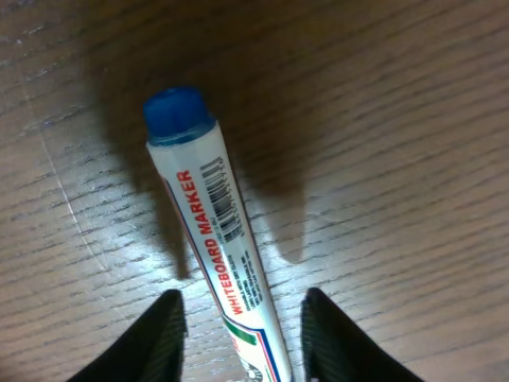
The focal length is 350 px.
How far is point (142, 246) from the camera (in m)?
0.094
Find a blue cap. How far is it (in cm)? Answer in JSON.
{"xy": [179, 120], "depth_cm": 6.5}
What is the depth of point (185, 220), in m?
0.075
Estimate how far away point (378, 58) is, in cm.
7.4
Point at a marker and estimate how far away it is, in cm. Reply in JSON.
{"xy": [185, 144], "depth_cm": 6.5}
